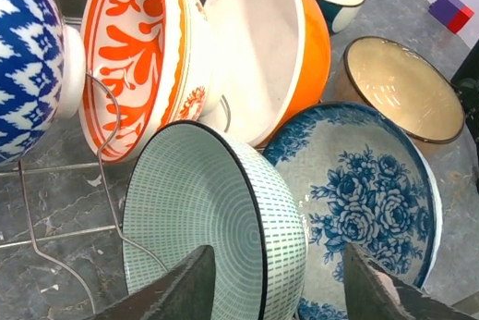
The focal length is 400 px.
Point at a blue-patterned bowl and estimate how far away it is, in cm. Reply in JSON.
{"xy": [7, 25], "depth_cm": 14.8}
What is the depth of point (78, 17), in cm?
33.4
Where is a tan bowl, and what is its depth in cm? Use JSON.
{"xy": [389, 80], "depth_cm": 40.6}
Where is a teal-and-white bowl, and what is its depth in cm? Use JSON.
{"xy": [209, 197], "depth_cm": 20.0}
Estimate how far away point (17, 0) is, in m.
0.151
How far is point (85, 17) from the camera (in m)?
0.236
